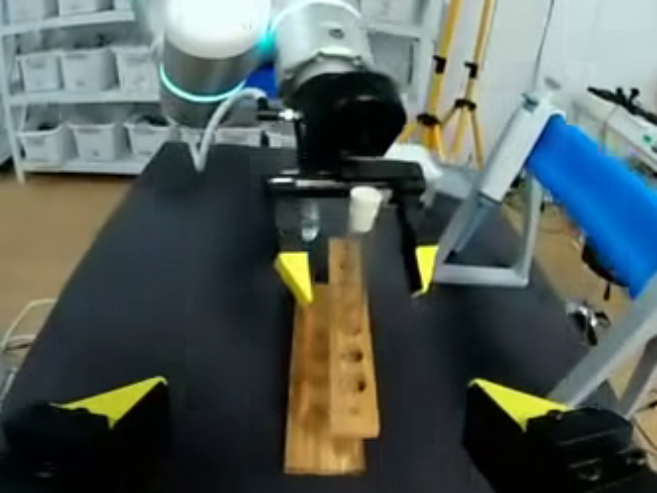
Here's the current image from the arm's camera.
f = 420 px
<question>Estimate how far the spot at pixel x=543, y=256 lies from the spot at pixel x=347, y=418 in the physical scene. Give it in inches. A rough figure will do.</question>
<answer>84in.</answer>
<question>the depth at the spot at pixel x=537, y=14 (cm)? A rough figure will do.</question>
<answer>210cm.</answer>
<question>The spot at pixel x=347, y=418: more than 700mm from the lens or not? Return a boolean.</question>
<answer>False</answer>
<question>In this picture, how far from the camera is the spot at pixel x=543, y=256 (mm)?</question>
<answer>2085mm.</answer>
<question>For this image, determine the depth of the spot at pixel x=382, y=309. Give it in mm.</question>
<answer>508mm.</answer>
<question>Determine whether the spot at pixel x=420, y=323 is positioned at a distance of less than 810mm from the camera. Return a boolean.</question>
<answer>True</answer>
